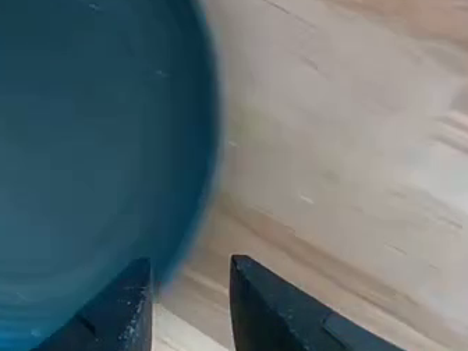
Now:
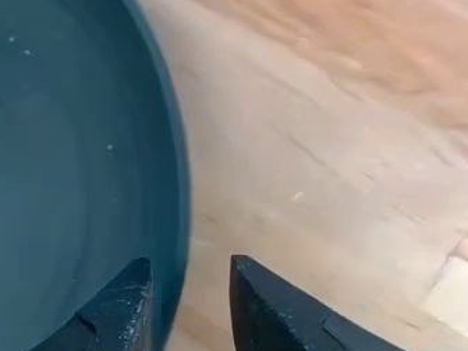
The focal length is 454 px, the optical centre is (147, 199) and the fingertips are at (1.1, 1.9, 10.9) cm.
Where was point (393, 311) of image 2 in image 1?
[384, 187]
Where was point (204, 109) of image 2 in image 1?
[234, 41]
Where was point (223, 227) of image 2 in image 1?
[248, 131]
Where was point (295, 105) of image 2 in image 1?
[305, 31]
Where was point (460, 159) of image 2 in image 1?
[434, 62]
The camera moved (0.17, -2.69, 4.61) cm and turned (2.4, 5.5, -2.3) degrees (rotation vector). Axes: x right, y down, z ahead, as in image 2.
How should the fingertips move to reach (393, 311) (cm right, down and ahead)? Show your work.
Same point in image 1: (384, 187)
Lens distortion: small
With the camera's turn undone = (384, 187) rotated by (-2.4, -5.5, 2.3) degrees = (331, 214)
Disparity in y = 214 - 311 = -97 px
Pixels from centre = 214 - 199 = 15 px
Depth = (focal length * move down - pixels from centre * move ahead) / disparity = (454 * (-2.69) - 15 * 4.61) / (-97) = (-1221.26 - 69.15) / (-97) = -1290.41 / (-97) = 13.3 cm
Right of the camera = (x - centre x) * depth / focal length = (393 - 147) * 13.3 / 454 = 7.2 cm
Down from the camera = (y - centre y) * depth / focal length = (311 - 199) * 13.3 / 454 = 3.3 cm
From the fingertips = (right, down, depth) - fingertips = (7.2, 3.3, 13.3) - (1.1, 1.9, 10.9) = (6.1, 1.4, 2.4) cm
Between the fingers? no
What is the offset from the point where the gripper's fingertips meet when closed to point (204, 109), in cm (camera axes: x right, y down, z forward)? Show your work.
Same point in image 1: (234, 41)
Lens distortion: small
With the camera's turn undone = (234, 41) rotated by (-2.4, -5.5, 2.3) degrees = (194, 67)
Disparity in y = 67 - 109 = -42 px
Pixels from centre = 67 - 199 = -132 px
Depth = (focal length * move down - pixels from centre * move ahead) / disparity = (454 * (-2.69) - (-132) * 4.61) / (-42) = (-1221.26 - (-608.52)) / (-42) = -612.74 / (-42) = 14.6 cm
Right of the camera = (x - centre x) * depth / focal length = (204 - 147) * 14.6 / 454 = 1.8 cm
Down from the camera = (y - centre y) * depth / focal length = (109 - 199) * 14.6 / 454 = -2.9 cm
From the fingertips = (right, down, depth) - fingertips = (1.8, -2.9, 14.6) - (1.1, 1.9, 10.9) = (0.7, -4.8, 3.7) cm
Between the fingers? no
